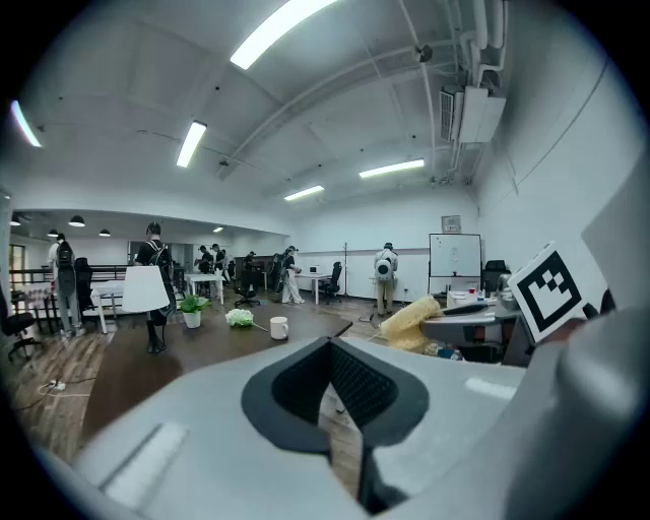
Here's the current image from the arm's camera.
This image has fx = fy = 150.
The distance from the camera to the point at (210, 311) comes out to 9 ft.
Depth-wise, of the point at (216, 299) and the point at (448, 179), the nearer is the point at (448, 179).
The point at (270, 190) lies at roughly 14 ft from the camera.
The point at (190, 311) is at a depth of 2 ft.
The scene depth at the point at (437, 193) is 10 ft.
Along the camera's viewing axis, the point at (399, 200) is 12 ft out.
